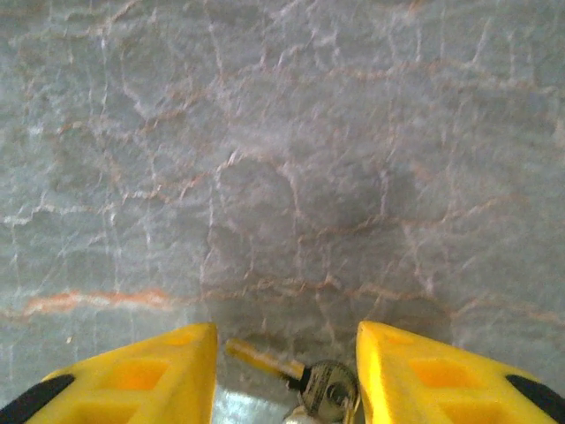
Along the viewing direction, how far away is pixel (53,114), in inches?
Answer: Around 4.4 inches
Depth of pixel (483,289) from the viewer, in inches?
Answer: Around 3.4 inches
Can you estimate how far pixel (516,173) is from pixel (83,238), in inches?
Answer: Around 5.0 inches
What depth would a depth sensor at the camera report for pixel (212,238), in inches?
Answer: Around 4.0 inches
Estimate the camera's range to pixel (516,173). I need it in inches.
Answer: Around 3.4 inches
